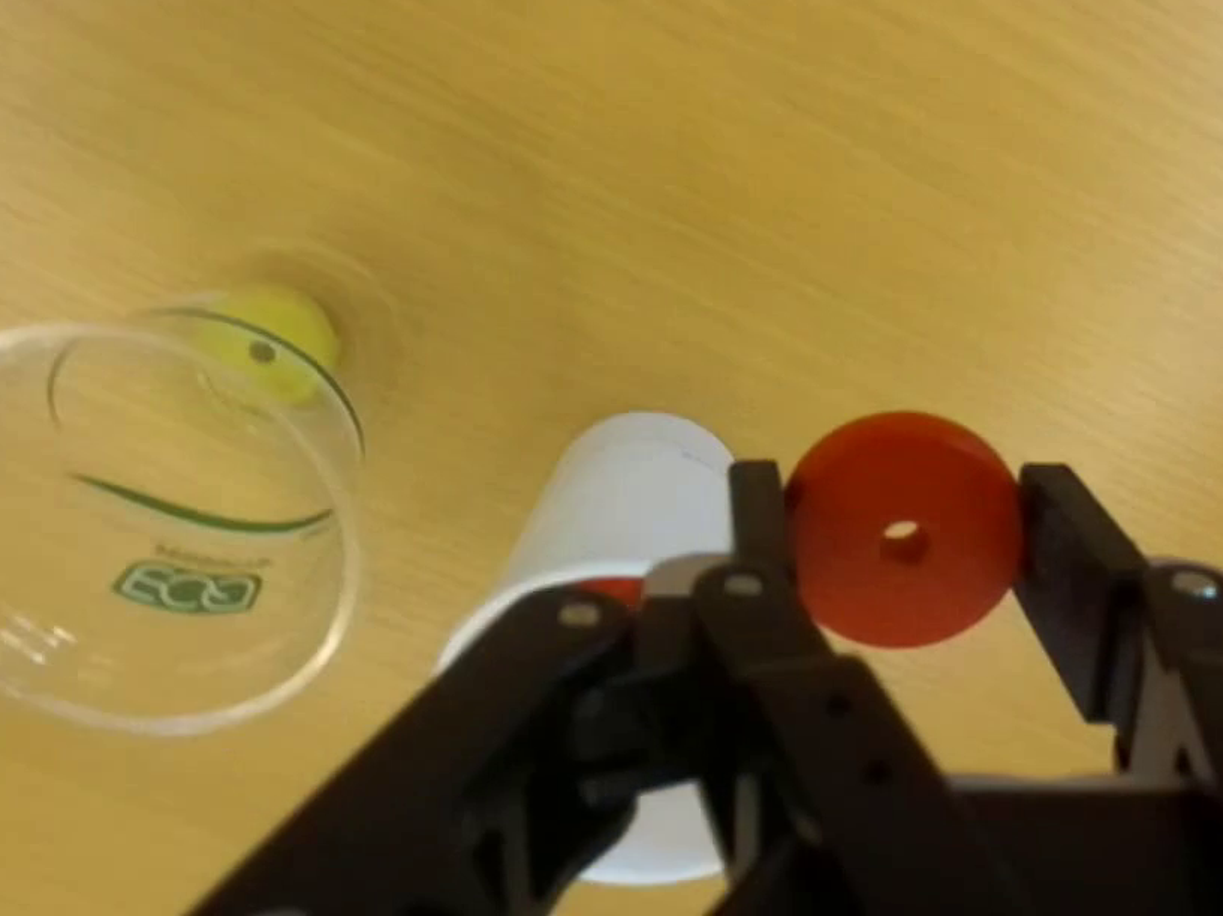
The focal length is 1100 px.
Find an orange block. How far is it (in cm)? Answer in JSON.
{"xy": [900, 491], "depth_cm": 16.0}
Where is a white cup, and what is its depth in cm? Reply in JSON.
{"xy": [641, 496], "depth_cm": 26.0}
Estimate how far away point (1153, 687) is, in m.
0.114
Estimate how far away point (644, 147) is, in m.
0.298
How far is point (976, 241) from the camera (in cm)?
31.0
